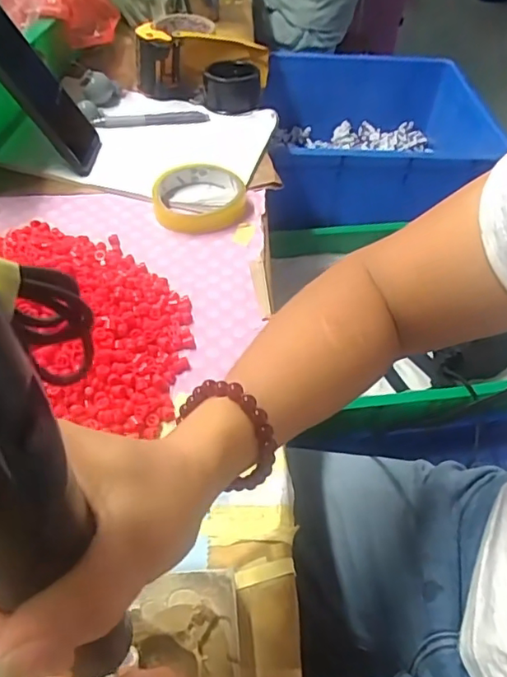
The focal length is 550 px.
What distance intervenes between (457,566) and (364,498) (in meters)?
0.09

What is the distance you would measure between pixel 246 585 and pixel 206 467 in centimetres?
15.6

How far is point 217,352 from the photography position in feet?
1.49

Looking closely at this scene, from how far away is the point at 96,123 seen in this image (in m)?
0.68

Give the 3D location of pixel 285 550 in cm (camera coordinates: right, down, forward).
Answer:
(1.9, 13.6, 34.6)

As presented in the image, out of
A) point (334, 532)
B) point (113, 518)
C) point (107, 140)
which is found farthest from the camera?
point (107, 140)

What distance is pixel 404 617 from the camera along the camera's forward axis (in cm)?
42.1

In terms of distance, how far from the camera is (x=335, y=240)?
0.98m

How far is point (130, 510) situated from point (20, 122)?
564mm

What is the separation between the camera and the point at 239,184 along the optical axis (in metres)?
0.58

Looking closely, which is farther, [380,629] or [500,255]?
[380,629]

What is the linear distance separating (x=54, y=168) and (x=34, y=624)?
22.28 inches

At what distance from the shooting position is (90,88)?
0.72 metres

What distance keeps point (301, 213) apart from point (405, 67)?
0.63 meters

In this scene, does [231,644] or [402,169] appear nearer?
[231,644]

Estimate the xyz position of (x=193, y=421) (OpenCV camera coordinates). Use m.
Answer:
(-0.027, 0.037, 0.242)

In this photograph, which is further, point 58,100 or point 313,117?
point 313,117

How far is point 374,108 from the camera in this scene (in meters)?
1.41

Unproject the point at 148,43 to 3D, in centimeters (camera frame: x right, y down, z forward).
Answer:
(-13.5, -37.4, 70.6)

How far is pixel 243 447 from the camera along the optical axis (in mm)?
241

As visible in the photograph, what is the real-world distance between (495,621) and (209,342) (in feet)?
0.92

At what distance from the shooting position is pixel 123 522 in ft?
0.54

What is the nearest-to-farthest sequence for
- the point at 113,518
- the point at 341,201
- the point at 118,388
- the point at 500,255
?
the point at 113,518 < the point at 500,255 < the point at 118,388 < the point at 341,201
